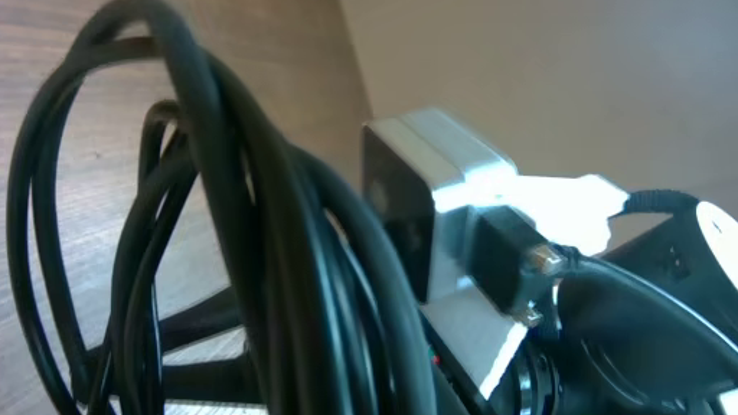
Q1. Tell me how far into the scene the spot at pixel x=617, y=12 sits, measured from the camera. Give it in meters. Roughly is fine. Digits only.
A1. 0.78

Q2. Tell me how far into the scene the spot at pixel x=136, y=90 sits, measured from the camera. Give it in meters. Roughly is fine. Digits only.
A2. 0.38

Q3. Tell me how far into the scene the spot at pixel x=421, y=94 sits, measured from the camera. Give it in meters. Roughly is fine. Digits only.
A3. 0.91

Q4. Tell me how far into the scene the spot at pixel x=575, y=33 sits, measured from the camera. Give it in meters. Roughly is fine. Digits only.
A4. 0.80

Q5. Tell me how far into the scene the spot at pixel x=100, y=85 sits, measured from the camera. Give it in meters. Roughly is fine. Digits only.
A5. 0.35

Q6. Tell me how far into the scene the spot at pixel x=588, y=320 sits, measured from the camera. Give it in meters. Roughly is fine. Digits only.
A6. 0.17

